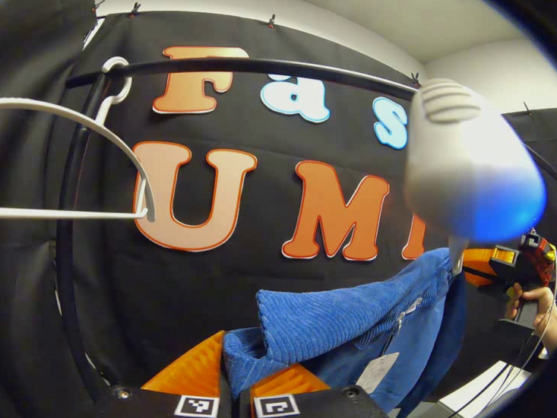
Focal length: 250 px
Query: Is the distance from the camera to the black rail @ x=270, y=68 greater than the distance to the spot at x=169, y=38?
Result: No
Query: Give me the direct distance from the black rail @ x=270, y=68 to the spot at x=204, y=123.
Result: Around 0.46m, point to point.
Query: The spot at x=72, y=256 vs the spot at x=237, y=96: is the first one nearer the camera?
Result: Yes
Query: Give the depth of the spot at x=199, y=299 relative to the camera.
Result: Approximately 0.61m.
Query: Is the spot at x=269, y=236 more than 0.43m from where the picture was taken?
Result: Yes
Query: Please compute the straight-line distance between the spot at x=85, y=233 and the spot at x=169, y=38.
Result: roughly 0.74m
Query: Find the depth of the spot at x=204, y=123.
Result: Approximately 0.59m.
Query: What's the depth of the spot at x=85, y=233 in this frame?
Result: 0.48m or so.
